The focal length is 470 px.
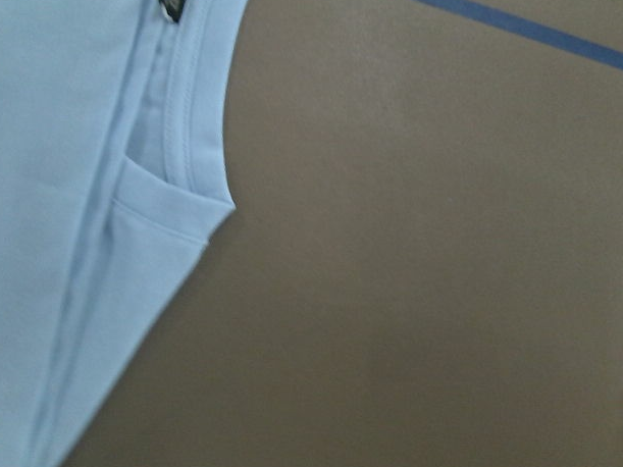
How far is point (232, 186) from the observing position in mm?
208

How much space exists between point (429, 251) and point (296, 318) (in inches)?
2.82

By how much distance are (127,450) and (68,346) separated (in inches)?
1.86

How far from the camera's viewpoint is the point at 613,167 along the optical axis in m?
0.253

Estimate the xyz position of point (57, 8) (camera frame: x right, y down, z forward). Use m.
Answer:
(-0.108, -0.096, 0.200)

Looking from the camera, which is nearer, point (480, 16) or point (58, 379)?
point (58, 379)

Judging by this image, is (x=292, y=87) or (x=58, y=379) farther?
(x=292, y=87)

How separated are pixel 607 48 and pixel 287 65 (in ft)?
0.605

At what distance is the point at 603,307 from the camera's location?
0.241 meters

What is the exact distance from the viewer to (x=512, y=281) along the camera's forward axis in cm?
23.2

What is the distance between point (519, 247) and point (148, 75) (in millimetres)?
193

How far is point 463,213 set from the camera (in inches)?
9.09

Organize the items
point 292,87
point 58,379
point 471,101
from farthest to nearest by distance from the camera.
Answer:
point 471,101
point 292,87
point 58,379

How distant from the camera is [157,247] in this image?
19.7 centimetres

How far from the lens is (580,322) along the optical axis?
9.35 inches

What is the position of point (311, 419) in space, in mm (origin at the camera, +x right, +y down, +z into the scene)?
(0, 80, 204)

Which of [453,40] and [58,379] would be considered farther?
[453,40]

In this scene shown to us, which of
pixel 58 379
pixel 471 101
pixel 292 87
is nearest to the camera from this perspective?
pixel 58 379

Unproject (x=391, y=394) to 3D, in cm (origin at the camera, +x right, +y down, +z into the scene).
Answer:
(3.6, 7.2, 21.3)

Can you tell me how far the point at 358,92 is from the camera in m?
0.225

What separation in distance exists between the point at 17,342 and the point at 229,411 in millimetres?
87

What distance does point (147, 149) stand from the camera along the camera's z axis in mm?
201

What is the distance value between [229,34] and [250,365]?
0.148 metres
